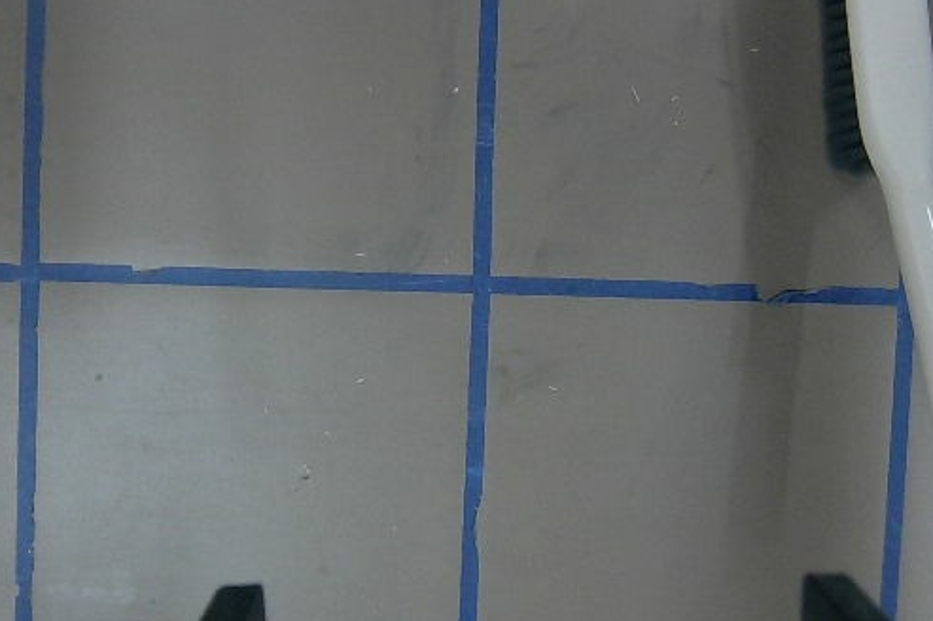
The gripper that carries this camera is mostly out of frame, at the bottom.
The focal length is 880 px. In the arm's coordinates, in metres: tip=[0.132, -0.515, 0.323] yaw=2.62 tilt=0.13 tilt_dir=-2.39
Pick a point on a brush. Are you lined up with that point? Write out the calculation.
Brush: pixel (884, 16)
Spot straight below the gripper: (467, 402)
Offset right in the picture ≈ 0.207 m
Offset up in the picture ≈ 0.190 m
Picture right, in the arm's axes = (cos(yaw), sin(yaw)) = (cos(2.62), sin(2.62)) = (-0.867, 0.498)
Picture up, in the arm's axes = (-sin(yaw), cos(yaw)) = (-0.498, -0.867)
Move = offset right · picture right + offset up · picture up = 0.207 · (-0.867, 0.498) + 0.190 · (-0.498, -0.867) = (-0.274, -0.062) m
Target = tip + move = (0.132, -0.515) + (-0.274, -0.062) = (-0.142, -0.577) m
Length of the move = √((-0.274)² + (-0.062)²) = 0.281 m
Lined up (within 0.02 m)? 0.281 ≥ 0.02, so no
